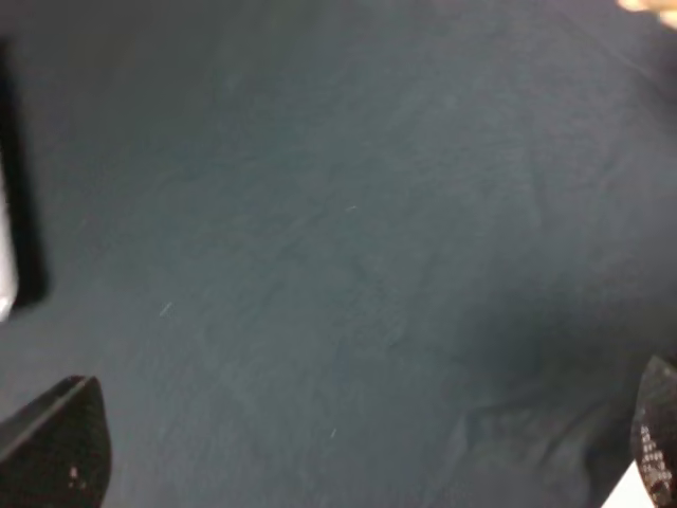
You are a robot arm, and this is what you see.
Could you estimate how far the spot at pixel column 636, row 121 is from the camera? Use a full sentence. From where the picture was taken, the spot at pixel column 636, row 121 is about 38.5 centimetres away.
Work out how far the spot at pixel column 162, row 301 is from the camera's viewpoint. Use a full sentence. The camera is separated from the spot at pixel column 162, row 301 by 36.9 centimetres.
How far away does the spot at pixel column 512, row 253 sit from the point where this was shot? Use a full sentence. From where the picture was taken, the spot at pixel column 512, row 253 is about 37.1 centimetres away.
how far is it the spot at pixel column 154, row 430 to the spot at pixel column 196, row 377
Use a full sentence. The distance separating the spot at pixel column 154, row 430 and the spot at pixel column 196, row 377 is roughly 3.5 centimetres.
Could you check if the spot at pixel column 257, row 188 is closer to the camera than 25 centimetres? True or false? false
